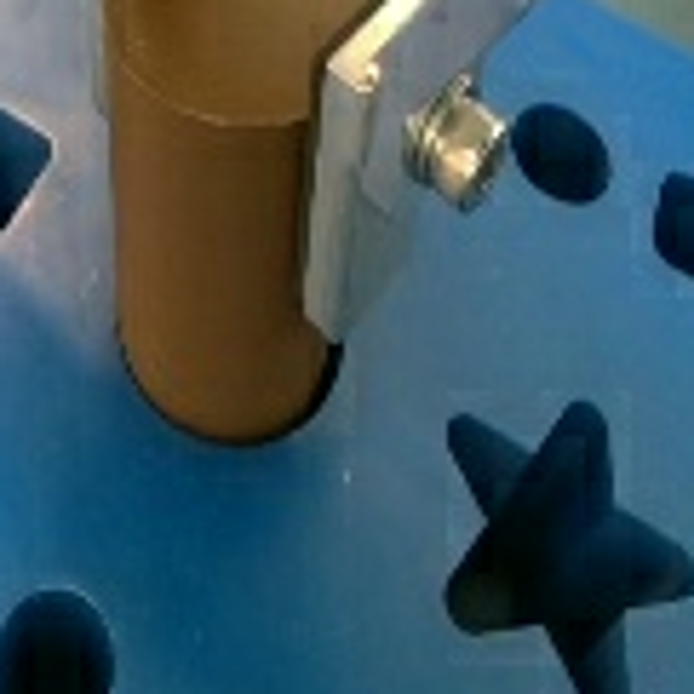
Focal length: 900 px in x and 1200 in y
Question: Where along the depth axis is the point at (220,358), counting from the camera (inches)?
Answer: 5.7 inches.

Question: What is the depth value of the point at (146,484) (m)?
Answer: 0.150 metres.

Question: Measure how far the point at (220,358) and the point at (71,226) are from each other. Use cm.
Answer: 4.5 centimetres.

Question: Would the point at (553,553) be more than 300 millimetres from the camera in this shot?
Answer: No.

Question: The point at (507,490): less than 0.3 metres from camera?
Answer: Yes.

